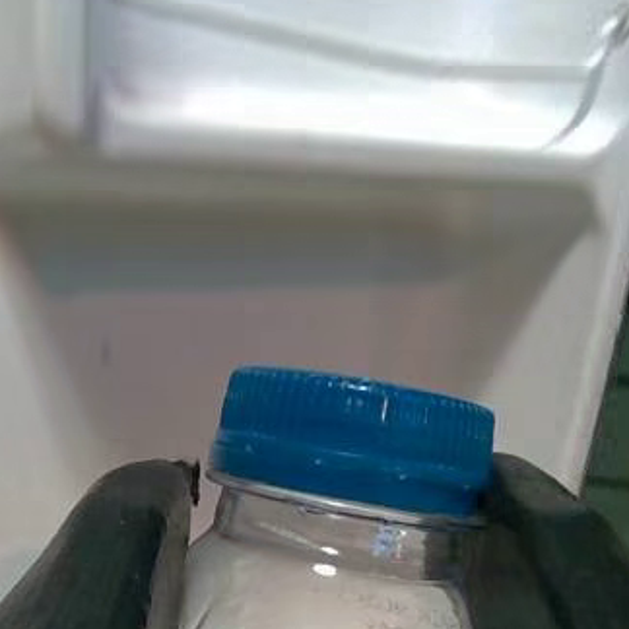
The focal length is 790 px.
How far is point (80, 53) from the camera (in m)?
0.16
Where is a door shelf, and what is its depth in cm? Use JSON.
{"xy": [284, 146], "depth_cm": 19.5}
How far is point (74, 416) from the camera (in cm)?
23.9
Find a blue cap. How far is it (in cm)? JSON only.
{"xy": [354, 437], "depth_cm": 8.2}
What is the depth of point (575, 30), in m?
0.24
